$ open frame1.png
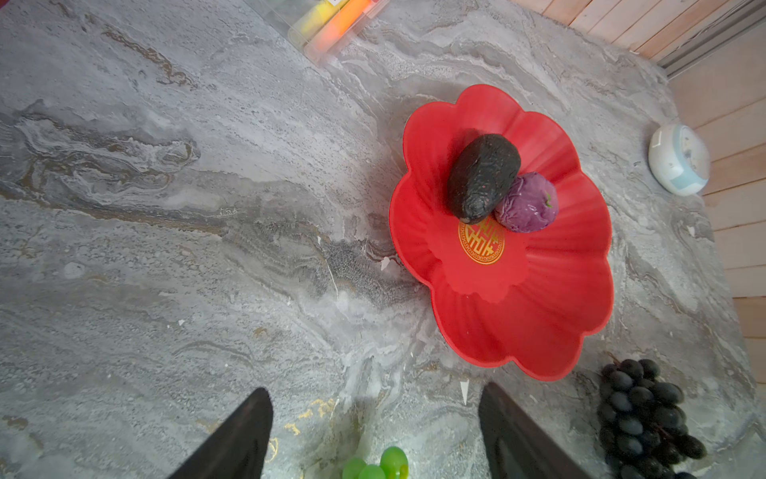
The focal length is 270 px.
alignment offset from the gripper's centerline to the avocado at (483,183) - right: 93 mm, up: 28 mm
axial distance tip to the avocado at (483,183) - 168 mm
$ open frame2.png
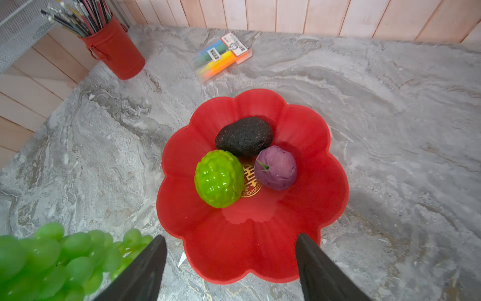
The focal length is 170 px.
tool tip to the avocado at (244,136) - 172 mm
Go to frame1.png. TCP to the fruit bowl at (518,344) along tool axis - 112 mm
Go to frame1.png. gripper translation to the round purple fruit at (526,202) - right: 140 mm, up: 8 mm, forward: 176 mm
